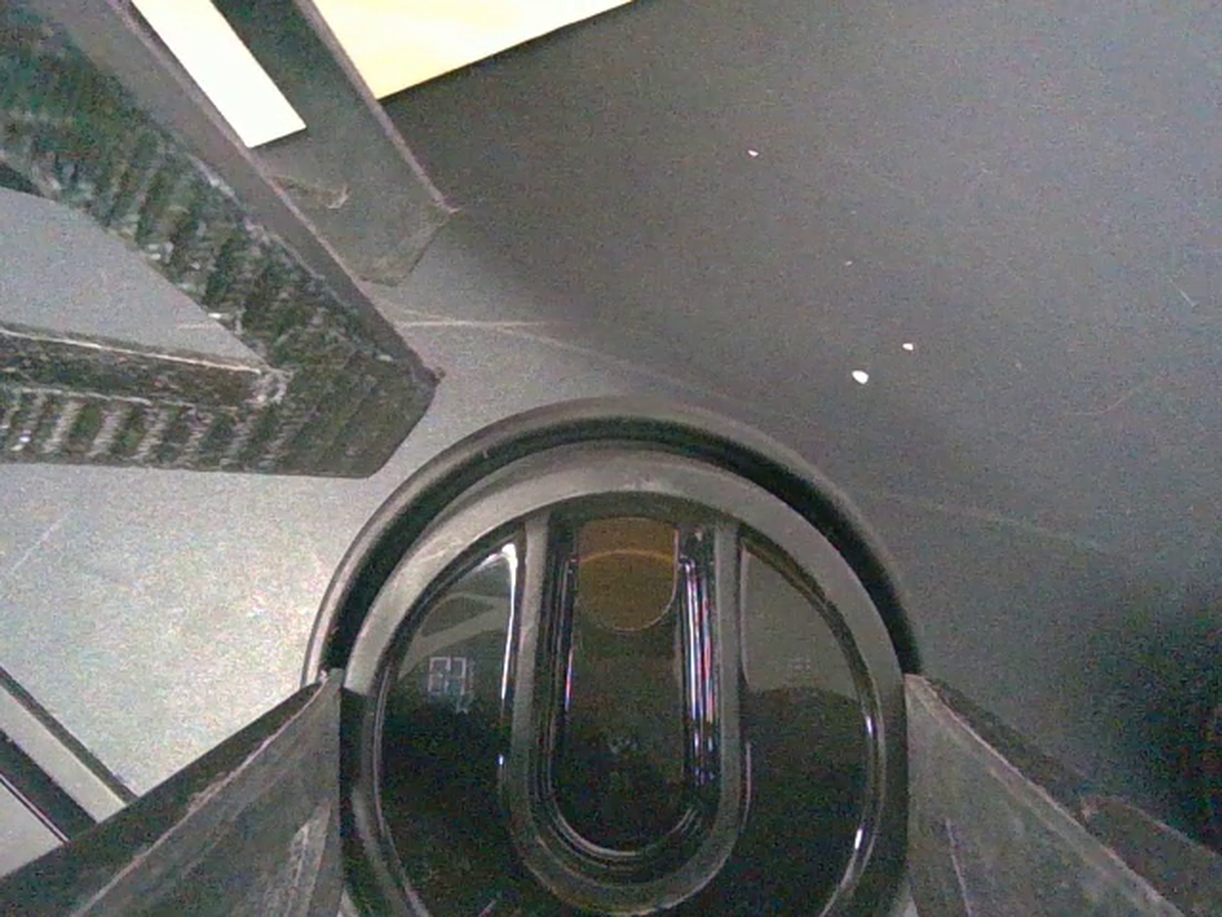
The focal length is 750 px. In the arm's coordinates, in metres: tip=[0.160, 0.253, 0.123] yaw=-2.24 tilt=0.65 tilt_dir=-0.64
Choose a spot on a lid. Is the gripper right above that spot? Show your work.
Lid: pixel (621, 747)
Where the gripper would land: (624, 721)
Error right in the picture ≈ 0.000 m
Error up in the picture ≈ -0.003 m
Picture right, in the arm's axes = (cos(yaw), sin(yaw)) = (cos(-2.24), sin(-2.24)) = (-0.620, -0.784)
Picture up, in the arm's axes = (-sin(yaw), cos(yaw)) = (0.784, -0.620)
Move = error right * picture right + error up * picture up = 0.000 * (-0.620, -0.784) + (-0.003) * (0.784, -0.620) = (-0.002, 0.002) m
Goal = tip + move = (0.160, 0.253) + (-0.002, 0.002) = (0.158, 0.255) m
Length of the move = sqrt((-0.002)^2 + 0.002^2) = 0.003 m
Lined up (within 0.02 m)? 0.003 < 0.02, so yes
